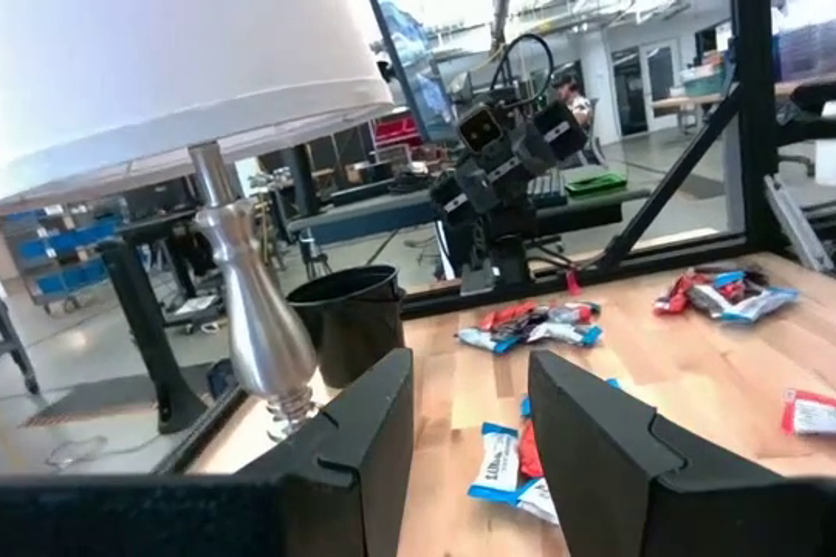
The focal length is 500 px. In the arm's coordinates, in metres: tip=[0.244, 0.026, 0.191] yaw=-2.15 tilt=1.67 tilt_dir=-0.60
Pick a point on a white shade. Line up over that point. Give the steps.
White shade: at (90, 84)
Going straight down, the gripper lands: below the image
Offset right in the image ≈ -0.134 m
Offset up in the image ≈ 0.121 m
Image right, in the arm's axes = (cos(yaw), sin(yaw)) = (cos(-2.15), sin(-2.15)) = (-0.547, -0.837)
Image up, in the arm's axes = (-sin(yaw), cos(yaw)) = (0.837, -0.547)
Move = offset right × image right + offset up × image up = -0.134 × (-0.547, -0.837) + 0.121 × (0.837, -0.547) = (0.175, 0.046) m
Goal = tip + move = (0.244, 0.026) + (0.175, 0.046) = (0.419, 0.072) m
Distance to move = √(0.175² + 0.046²) = 0.181 m
Lined up to begin with (within 0.02 m)? 0.181 ≥ 0.02, so no
